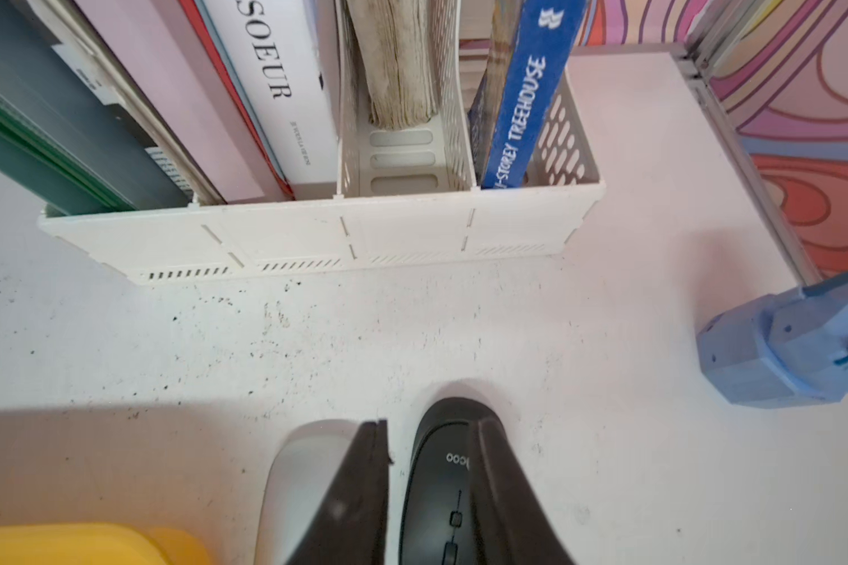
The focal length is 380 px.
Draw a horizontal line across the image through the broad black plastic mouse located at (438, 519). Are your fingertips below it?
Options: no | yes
no
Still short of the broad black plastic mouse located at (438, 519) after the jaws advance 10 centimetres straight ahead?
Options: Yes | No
No
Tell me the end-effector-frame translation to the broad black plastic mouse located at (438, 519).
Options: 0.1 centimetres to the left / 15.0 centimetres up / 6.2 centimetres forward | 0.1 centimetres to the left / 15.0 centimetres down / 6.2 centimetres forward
0.1 centimetres to the left / 15.0 centimetres down / 6.2 centimetres forward
